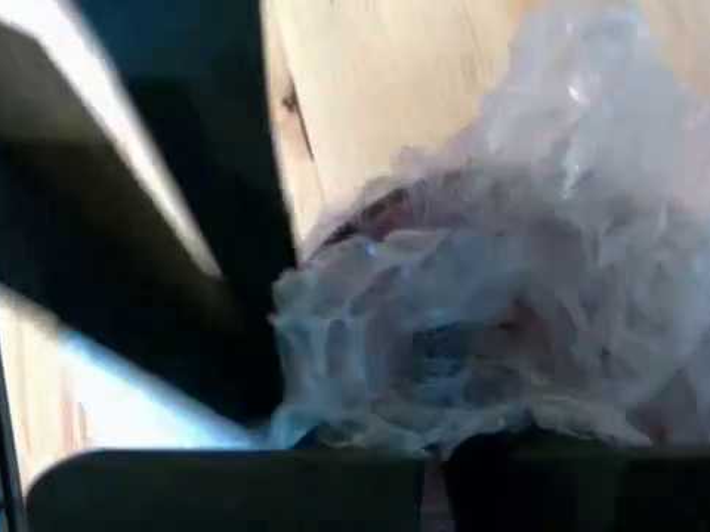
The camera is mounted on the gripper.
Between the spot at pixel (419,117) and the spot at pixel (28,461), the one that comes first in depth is the spot at pixel (419,117).
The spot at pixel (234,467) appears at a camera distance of 3.4 cm.
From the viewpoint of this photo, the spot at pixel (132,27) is 4.5 cm away.
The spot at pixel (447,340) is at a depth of 9.0 cm.
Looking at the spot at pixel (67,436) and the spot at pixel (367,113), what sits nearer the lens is the spot at pixel (367,113).
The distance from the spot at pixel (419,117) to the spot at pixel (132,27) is 15.7 cm.
